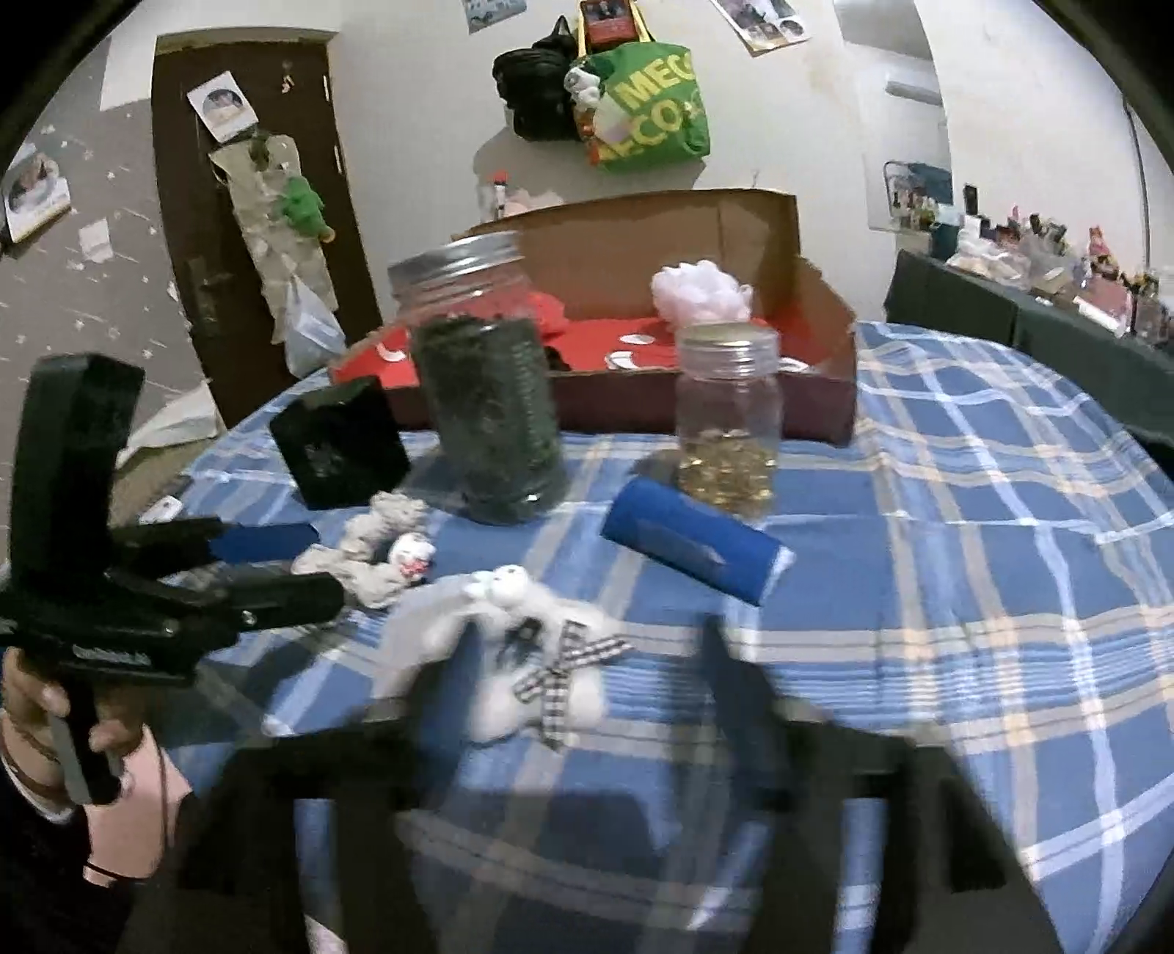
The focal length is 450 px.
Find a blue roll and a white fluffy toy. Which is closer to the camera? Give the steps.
Blue roll: pixel (654, 518), depth: about 17.5 cm
White fluffy toy: pixel (698, 293), depth: about 33.6 cm
Comparison: 17.5 < 33.6
Answer: blue roll
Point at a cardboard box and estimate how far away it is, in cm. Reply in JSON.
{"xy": [596, 256], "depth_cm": 42.5}
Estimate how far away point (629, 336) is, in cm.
40.6
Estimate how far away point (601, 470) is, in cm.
23.2
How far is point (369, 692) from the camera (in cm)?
14.1
